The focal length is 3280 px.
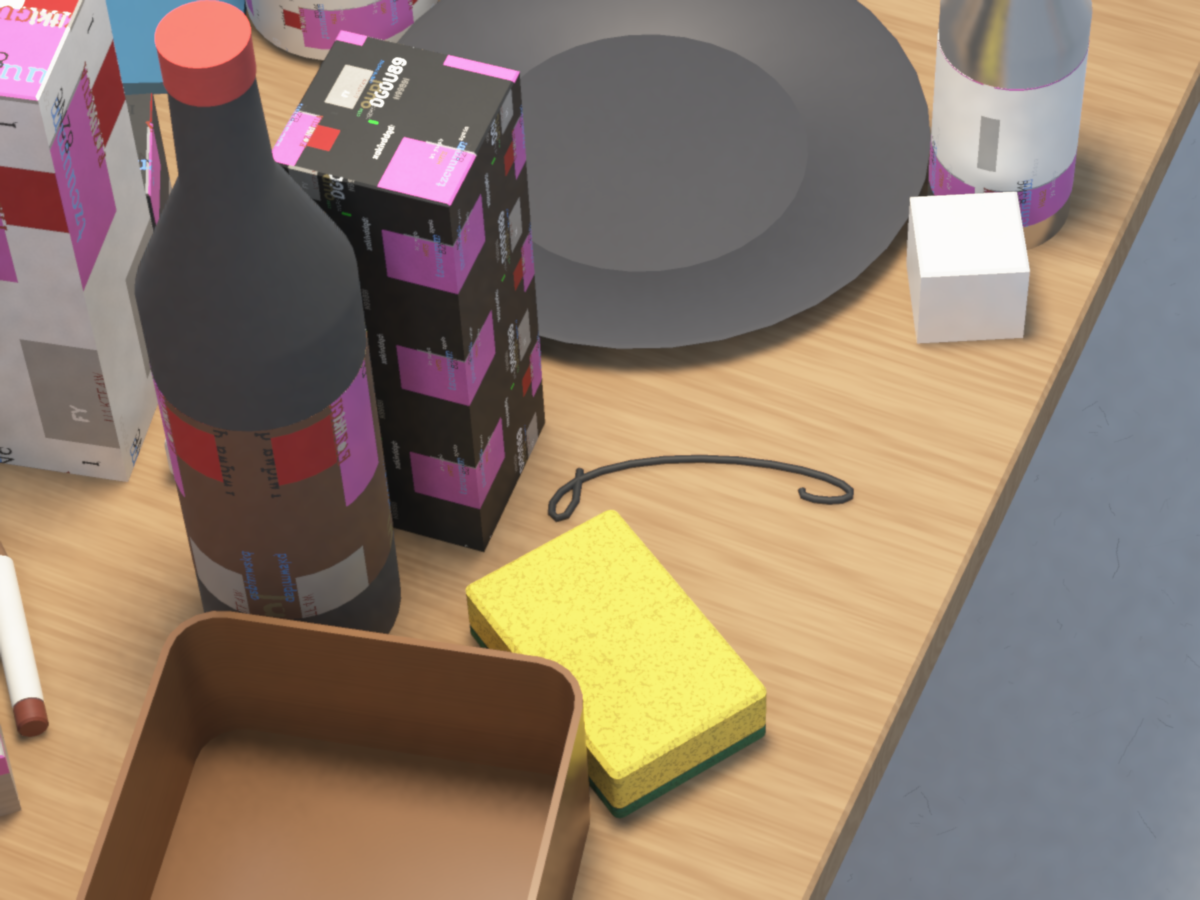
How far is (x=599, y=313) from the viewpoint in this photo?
1333mm

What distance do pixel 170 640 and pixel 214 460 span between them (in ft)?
0.229

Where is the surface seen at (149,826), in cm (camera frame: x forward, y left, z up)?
(116.4, 16.0, -13.3)

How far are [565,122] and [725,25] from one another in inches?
3.48

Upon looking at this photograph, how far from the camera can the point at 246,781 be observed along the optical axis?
1209mm

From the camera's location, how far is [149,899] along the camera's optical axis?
3.863 ft

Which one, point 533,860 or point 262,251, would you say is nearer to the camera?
point 262,251

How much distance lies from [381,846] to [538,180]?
332 millimetres

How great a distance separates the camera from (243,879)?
118.2cm

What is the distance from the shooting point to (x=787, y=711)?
48.17 inches

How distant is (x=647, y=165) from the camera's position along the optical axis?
1395 millimetres

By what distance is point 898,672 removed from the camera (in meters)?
1.233

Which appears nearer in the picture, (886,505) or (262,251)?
(262,251)

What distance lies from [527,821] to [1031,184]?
13.54 inches

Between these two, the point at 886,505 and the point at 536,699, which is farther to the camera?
the point at 886,505

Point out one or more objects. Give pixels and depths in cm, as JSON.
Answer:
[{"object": "bottle", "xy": [261, 356], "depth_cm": 109.4}, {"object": "sponge", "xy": [624, 658], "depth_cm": 120.5}]

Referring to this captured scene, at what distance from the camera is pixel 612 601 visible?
1.222m

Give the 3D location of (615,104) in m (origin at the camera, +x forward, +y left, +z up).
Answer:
(1.418, -0.007, 0.149)
